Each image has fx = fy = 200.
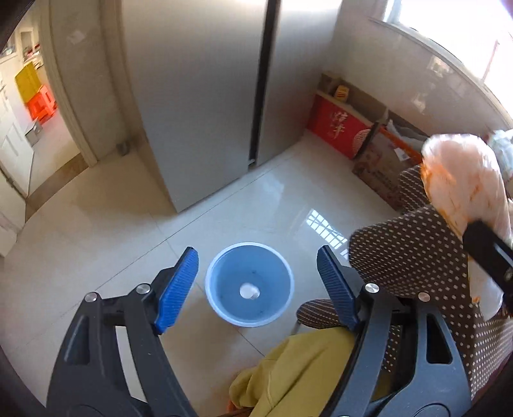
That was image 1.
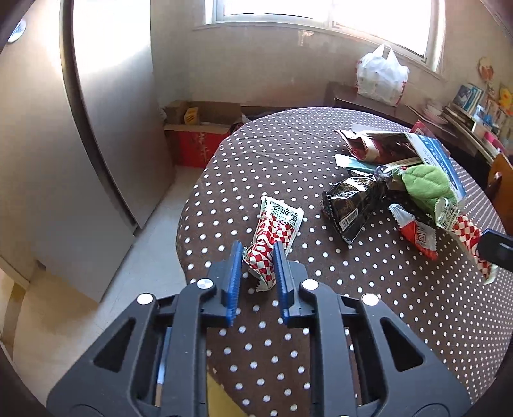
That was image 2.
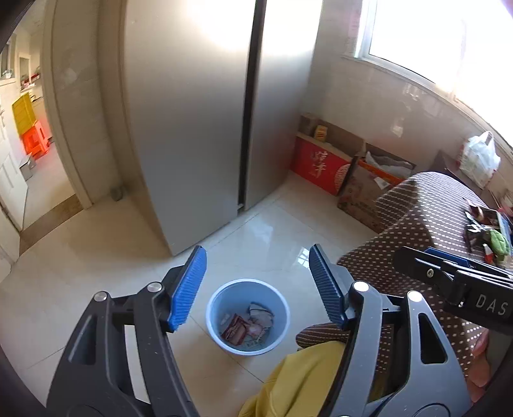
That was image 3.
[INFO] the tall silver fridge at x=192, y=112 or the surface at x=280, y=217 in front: the tall silver fridge at x=192, y=112
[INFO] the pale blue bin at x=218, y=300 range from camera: 54.7 centimeters
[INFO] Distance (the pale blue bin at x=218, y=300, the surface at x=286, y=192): 88.6 centimeters
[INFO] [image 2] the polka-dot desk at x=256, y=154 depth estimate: 22.8 centimeters
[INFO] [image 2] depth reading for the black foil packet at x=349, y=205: 15.0 centimeters
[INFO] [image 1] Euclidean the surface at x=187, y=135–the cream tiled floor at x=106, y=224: 69.1 centimeters
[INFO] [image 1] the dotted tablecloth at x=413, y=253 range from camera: 20.8 centimeters
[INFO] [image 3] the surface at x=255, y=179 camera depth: 100.5 centimeters
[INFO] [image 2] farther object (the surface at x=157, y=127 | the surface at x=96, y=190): the surface at x=157, y=127
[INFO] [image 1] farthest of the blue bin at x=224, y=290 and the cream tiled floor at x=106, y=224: the cream tiled floor
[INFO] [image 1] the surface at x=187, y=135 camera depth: 58.3 centimeters
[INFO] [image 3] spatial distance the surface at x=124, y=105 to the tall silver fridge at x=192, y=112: 20.8 centimeters
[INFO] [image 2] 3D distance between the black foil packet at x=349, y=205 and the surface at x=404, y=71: 98.7 centimeters
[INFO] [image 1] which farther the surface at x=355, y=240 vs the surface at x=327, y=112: the surface at x=327, y=112
